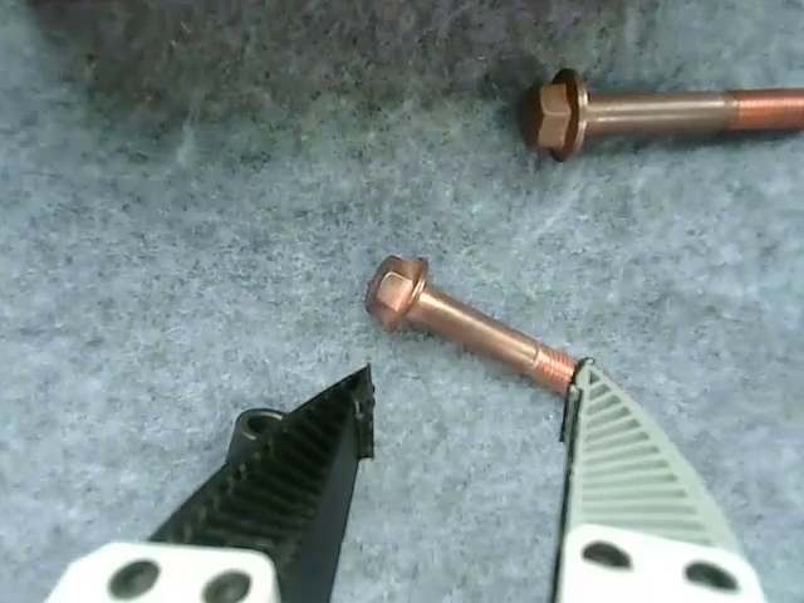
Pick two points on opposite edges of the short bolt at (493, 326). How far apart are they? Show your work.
True size ~ 5.8 cm
Endpoints: (370, 280), (569, 355)
Size in pixels = sqrt((569 - 370)**2 + (355 - 280)**2) = 213 px
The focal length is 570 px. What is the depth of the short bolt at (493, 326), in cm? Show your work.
Depth = focal length * true size / size in pixels = 570 * 5.8 / 213 = 15.5 cm
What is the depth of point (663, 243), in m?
0.15
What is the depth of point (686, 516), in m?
0.08
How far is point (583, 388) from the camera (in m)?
0.12
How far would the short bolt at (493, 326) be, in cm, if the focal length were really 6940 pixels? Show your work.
Depth = focal length * true size / size in pixels = 6940 * 5.8 / 213 = 189.0 cm
